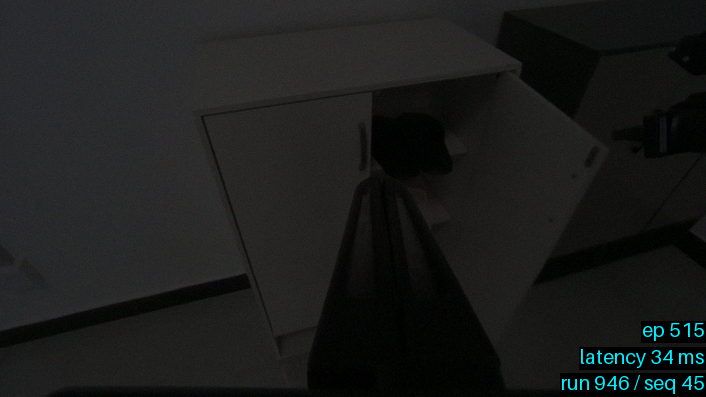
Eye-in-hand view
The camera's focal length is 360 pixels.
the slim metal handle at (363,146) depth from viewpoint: 61 cm.
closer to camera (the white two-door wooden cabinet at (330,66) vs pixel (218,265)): The white two-door wooden cabinet at (330,66).
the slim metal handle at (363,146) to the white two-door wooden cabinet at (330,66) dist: 14 cm.
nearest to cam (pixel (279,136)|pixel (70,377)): Pixel (279,136).
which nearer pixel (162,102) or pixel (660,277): Pixel (162,102).
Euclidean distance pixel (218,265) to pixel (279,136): 72 cm.
